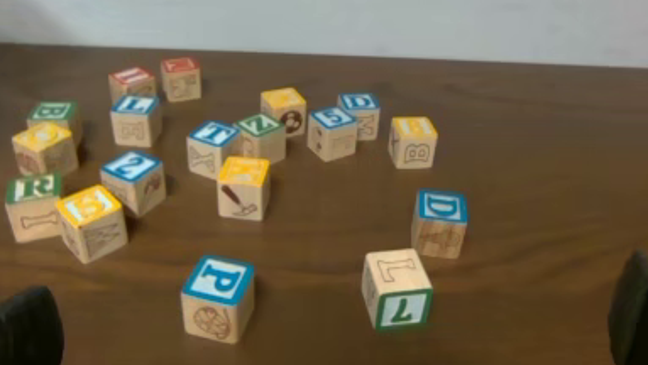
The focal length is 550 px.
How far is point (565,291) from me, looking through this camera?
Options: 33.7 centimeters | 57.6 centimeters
33.7 centimeters
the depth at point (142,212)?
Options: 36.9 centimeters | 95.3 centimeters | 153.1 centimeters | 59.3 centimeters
36.9 centimeters
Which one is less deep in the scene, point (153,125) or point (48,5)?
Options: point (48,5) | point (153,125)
point (153,125)
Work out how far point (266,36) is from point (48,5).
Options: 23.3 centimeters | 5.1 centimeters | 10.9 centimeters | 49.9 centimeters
23.3 centimeters
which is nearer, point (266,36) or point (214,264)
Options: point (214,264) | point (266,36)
point (214,264)
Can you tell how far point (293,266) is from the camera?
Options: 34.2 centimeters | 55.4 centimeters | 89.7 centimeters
34.2 centimeters
